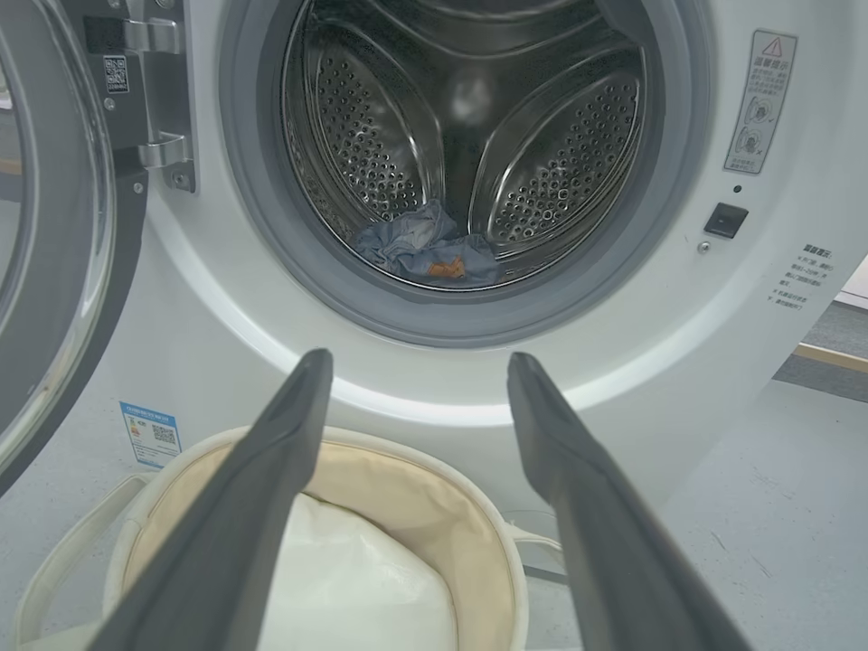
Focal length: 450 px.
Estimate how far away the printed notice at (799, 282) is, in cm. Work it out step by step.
Real size ≈ 4.7 cm
Endpoints: (783, 307), (822, 249)
Apparent size = √((822 − 783)² + (307 − 249)²) = 70 px
Depth = focal length × real size ÷ apparent size = 450 × 4.7 ÷ 70 = 30.2 cm
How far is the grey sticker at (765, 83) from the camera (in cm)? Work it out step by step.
Real size ≈ 8.2 cm
Endpoints: (746, 172), (777, 33)
Apparent size = √((777 − 746)² + (172 − 33)²) = 142 px
Depth = focal length × real size ÷ apparent size = 450 × 8.2 ÷ 142 = 26.0 cm
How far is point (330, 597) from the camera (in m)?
0.43
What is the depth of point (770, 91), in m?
0.26
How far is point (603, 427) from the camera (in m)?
0.41
